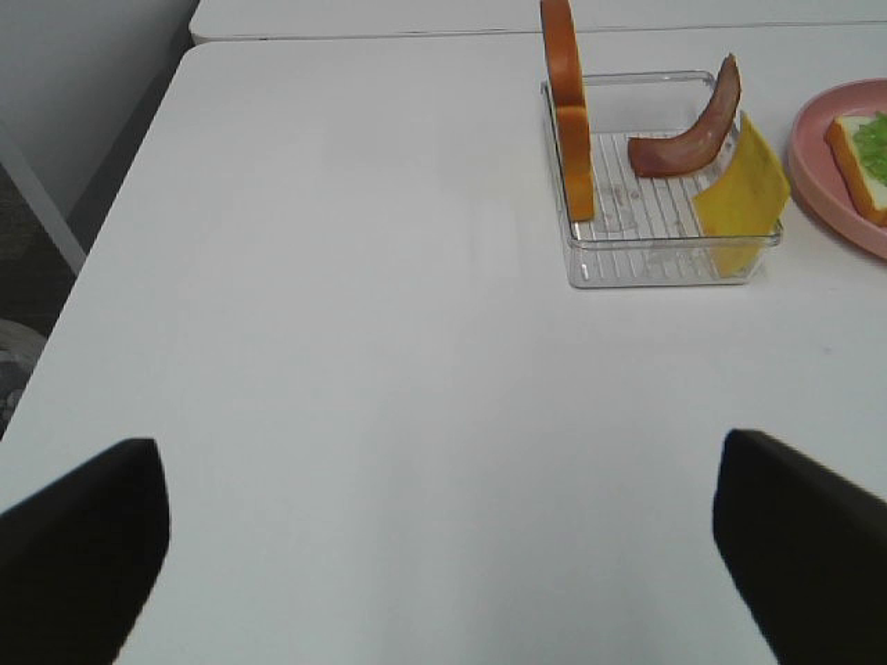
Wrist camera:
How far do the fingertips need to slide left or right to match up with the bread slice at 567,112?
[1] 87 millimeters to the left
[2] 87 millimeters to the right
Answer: 2
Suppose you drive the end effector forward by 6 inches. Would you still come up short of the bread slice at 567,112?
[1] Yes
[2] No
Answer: 1
